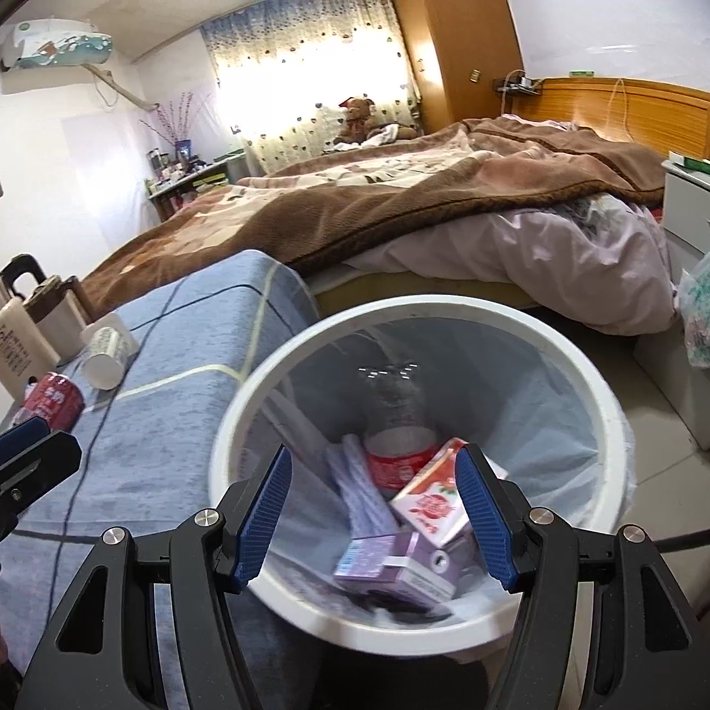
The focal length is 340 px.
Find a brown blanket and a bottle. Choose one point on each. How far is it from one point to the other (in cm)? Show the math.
Brown blanket: pixel (325, 210), depth ≈ 59.0 cm
Bottle: pixel (398, 437), depth ≈ 25.4 cm
Offset in the image plane ≈ 37.0 cm
Depth offset = 59.0 − 25.4 = 33.6 cm
Total distance = √(offset in the image plane² + depth offset²) = √(37.0² + 33.6²) = 50.0 cm
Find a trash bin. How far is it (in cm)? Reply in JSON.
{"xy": [504, 383], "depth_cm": 24.8}
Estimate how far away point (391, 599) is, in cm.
17.5
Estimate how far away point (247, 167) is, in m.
2.220
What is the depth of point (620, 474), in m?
0.126
